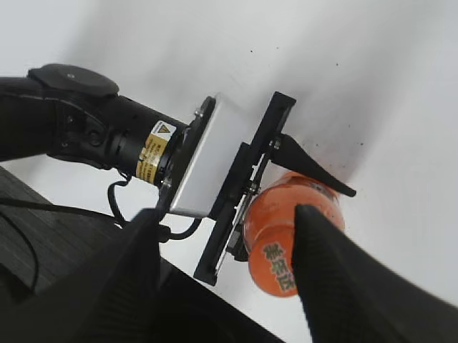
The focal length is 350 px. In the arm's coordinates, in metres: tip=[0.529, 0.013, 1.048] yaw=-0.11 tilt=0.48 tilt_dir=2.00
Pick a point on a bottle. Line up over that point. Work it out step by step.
Bottle: pixel (269, 219)
Where the gripper would land: (262, 199)
Gap right in the picture ≈ 0.006 m
Gap up in the picture ≈ -0.008 m
Picture right, in the arm's axes = (cos(yaw), sin(yaw)) = (cos(-0.11), sin(-0.11)) = (0.994, -0.110)
Picture up, in the arm's axes = (-sin(yaw), cos(yaw)) = (0.110, 0.994)
Move = gap right * picture right + gap up * picture up = 0.006 * (0.994, -0.110) + (-0.008) * (0.110, 0.994) = (0.005, -0.009) m
Goal = tip + move = (0.529, 0.013) + (0.005, -0.009) = (0.534, 0.004) m
Distance to move = sqrt(0.005^2 + (-0.009)^2) = 0.010 m
Already lined up (within 0.02 m)? 0.010 < 0.02, so yes
